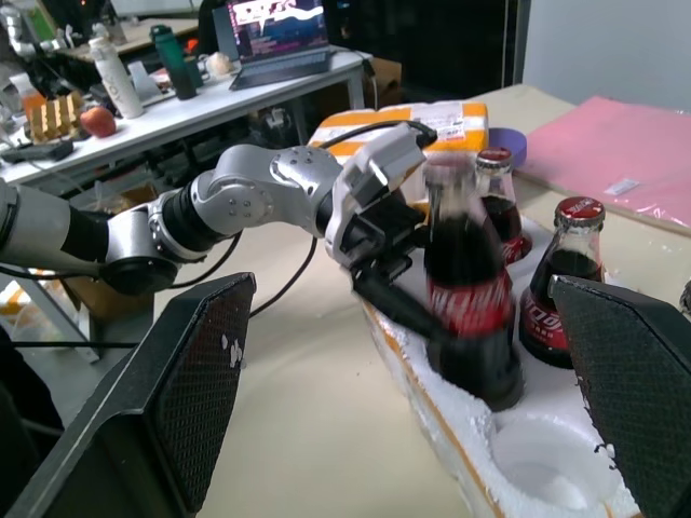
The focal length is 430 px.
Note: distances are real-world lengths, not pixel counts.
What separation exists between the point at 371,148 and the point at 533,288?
0.153 m

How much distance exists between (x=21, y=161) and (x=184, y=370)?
1.292 meters

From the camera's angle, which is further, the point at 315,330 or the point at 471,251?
the point at 315,330

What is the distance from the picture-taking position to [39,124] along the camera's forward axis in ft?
3.722

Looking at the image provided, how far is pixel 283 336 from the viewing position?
46.3 centimetres

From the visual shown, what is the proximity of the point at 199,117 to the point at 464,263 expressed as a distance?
105.5 cm

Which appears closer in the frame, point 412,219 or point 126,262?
point 412,219

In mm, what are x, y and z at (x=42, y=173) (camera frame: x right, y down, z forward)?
(-713, -203, 1003)

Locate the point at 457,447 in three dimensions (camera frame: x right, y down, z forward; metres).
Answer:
(0.070, 0.113, 0.251)

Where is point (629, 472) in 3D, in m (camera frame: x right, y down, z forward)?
(0.052, 0.039, 0.075)

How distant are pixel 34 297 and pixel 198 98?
72.1 cm

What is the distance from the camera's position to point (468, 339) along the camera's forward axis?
263 millimetres

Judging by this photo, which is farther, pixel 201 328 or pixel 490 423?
pixel 490 423

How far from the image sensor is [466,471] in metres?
0.256

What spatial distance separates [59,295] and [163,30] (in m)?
0.859

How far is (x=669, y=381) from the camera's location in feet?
0.213

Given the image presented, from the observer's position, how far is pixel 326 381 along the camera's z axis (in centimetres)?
41.0

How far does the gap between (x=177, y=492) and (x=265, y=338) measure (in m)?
0.409

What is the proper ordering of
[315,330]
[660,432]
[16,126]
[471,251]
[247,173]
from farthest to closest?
[16,126], [315,330], [247,173], [471,251], [660,432]

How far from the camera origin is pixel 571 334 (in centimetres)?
9.4

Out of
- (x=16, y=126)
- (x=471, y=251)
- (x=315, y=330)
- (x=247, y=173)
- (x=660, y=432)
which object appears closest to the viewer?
(x=660, y=432)

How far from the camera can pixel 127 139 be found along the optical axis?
1067 millimetres

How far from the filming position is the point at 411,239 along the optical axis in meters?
0.300
